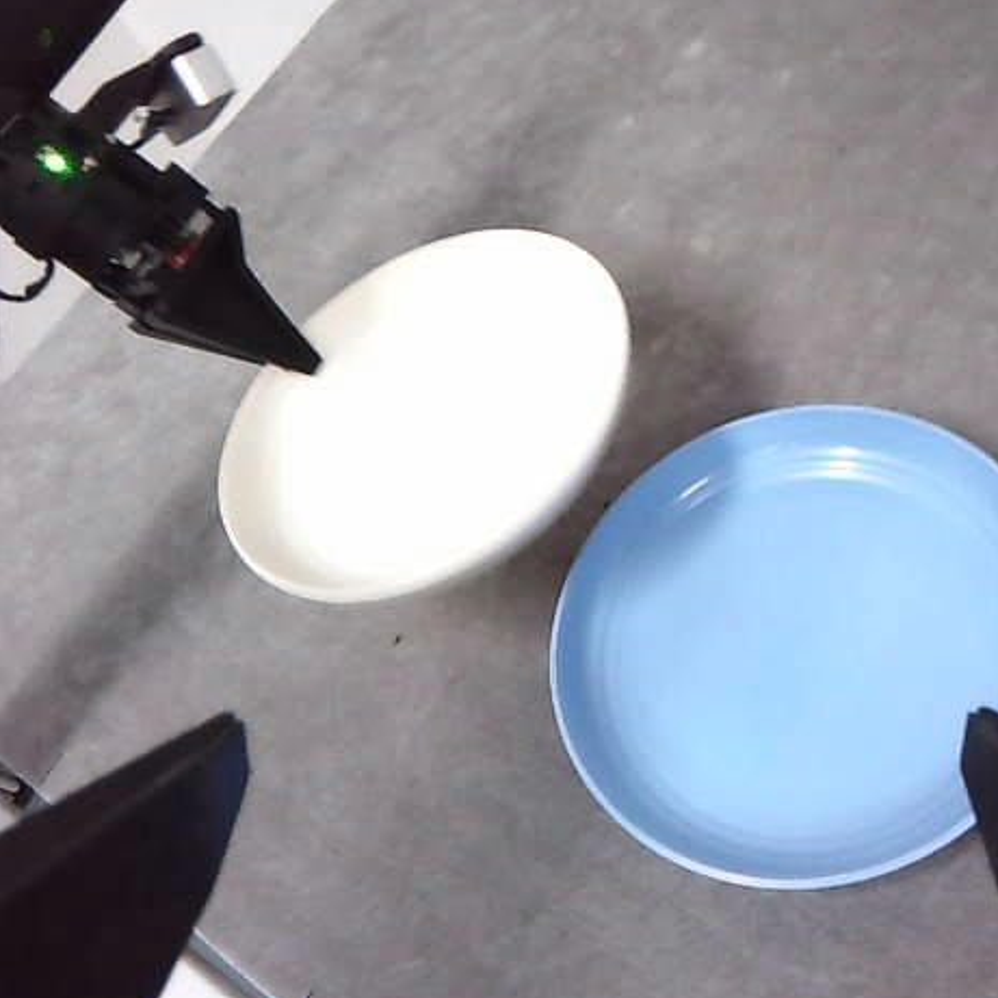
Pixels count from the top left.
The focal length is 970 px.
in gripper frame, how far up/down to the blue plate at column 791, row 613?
11.1 centimetres down.
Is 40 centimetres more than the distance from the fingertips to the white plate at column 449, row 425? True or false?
True.
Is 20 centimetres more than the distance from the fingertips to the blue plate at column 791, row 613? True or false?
False.
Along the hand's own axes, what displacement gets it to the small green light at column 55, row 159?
21.1 centimetres left, 6.1 centimetres up, 29.6 centimetres forward.
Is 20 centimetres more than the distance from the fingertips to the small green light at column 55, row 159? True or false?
False.
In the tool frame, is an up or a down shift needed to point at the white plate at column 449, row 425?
Down.
